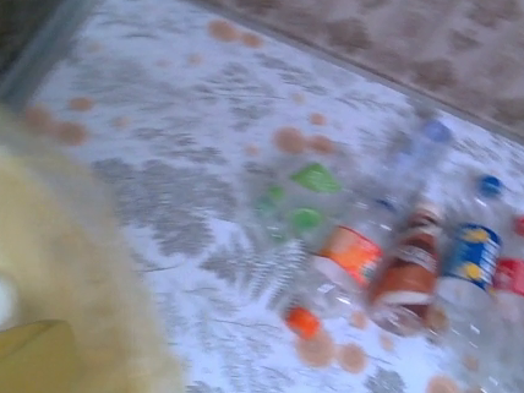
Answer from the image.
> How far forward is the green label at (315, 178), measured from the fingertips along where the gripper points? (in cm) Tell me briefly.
37.3 centimetres ahead.
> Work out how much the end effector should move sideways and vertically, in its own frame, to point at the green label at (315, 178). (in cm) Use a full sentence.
It's 0.8 centimetres right and 15.7 centimetres down in the gripper's frame.
